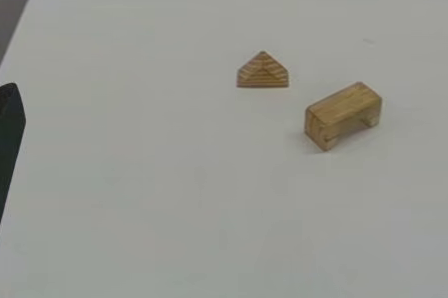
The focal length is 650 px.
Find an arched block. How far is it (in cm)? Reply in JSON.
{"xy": [342, 116], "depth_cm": 52.6}
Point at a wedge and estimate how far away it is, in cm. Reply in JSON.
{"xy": [263, 70], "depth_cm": 59.8}
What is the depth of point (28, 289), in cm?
45.0
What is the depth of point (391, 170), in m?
0.521
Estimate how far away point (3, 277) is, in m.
0.458
